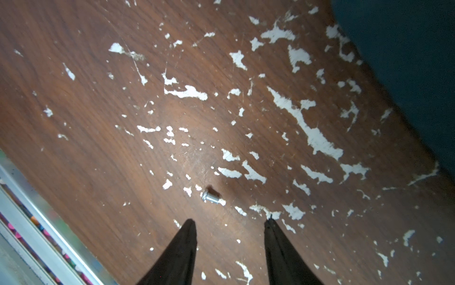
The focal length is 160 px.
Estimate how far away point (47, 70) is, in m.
0.136
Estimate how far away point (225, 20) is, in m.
0.112
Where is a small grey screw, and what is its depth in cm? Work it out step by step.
Position in the image: (207, 196)
Endpoints: (202, 193), (217, 203)
Size in pixels = √((217 - 202)² + (203 - 193)²) = 18 px
Real size ≈ 1.4 cm
Depth = focal length · real size / size in pixels = 160 · 1.4 / 18 = 12.4 cm
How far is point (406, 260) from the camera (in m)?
0.116
